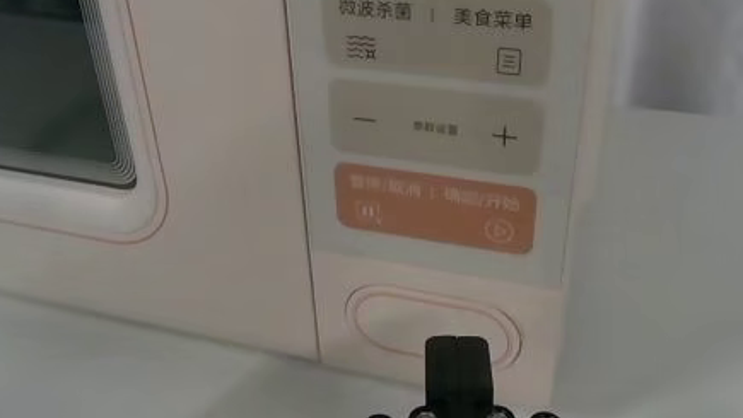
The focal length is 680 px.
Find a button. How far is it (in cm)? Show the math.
Pixel: (489, 133)
Endpoints: (332, 113), (540, 140)
Span in the image = √((540 − 332)² + (140 − 113)²) = 210 px
True span ≈ 5.7 cm
Depth = focal length × true span / span in the image = 680 × 5.7 / 210 = 18.5 cm
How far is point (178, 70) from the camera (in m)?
0.20
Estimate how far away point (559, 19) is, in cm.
16.0
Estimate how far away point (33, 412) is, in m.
0.23
